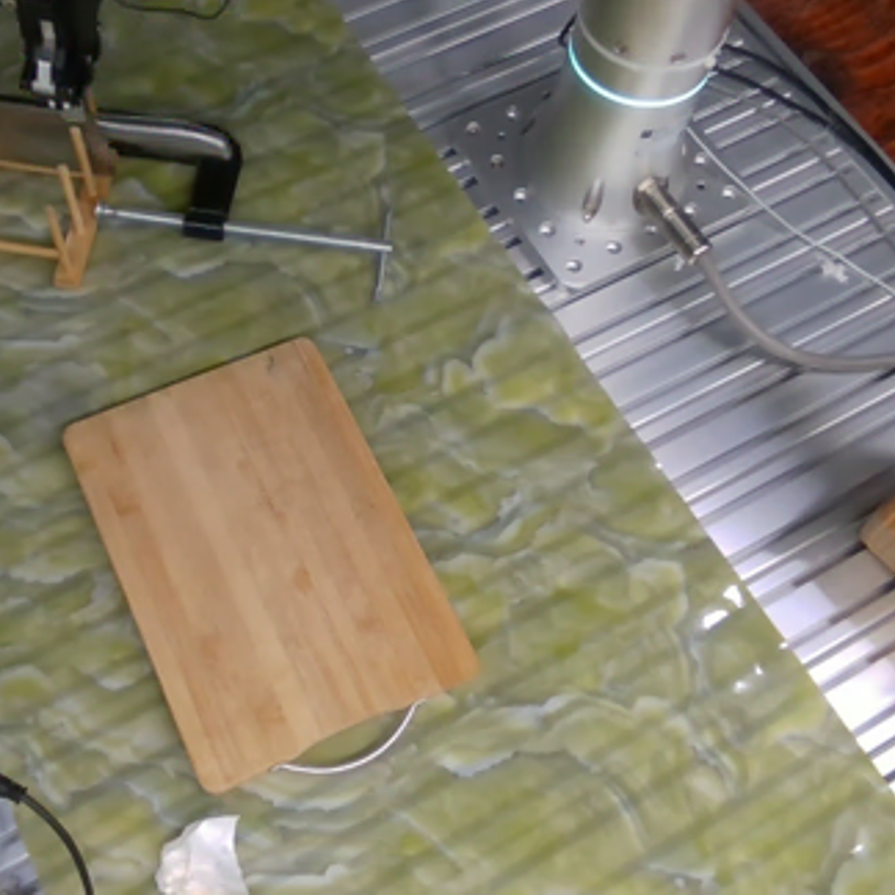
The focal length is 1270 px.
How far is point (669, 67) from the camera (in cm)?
103.9
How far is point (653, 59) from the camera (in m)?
1.031
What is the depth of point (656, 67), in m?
1.039
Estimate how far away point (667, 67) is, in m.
1.039
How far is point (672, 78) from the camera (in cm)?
105.2
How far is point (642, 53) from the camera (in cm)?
102.9
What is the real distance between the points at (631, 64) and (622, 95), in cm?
3.6
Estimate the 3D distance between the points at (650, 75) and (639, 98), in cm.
2.8
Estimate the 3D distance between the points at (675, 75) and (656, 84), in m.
0.017
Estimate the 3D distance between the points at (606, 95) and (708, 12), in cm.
11.7
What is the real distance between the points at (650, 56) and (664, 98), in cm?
5.4
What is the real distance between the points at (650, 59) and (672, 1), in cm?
6.4
